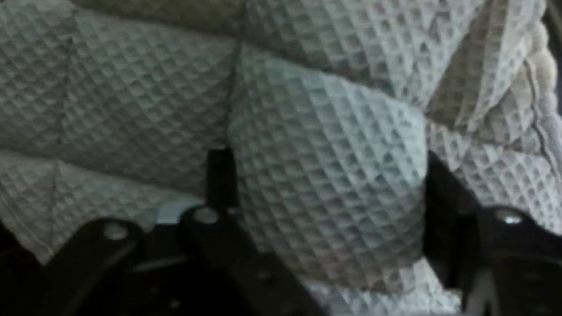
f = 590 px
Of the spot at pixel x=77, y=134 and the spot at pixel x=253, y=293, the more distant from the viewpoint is the spot at pixel x=77, y=134.
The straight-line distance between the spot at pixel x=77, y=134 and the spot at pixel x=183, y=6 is 48 mm.
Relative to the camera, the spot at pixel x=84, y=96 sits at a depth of 159 mm.
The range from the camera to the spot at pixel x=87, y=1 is 155 mm.
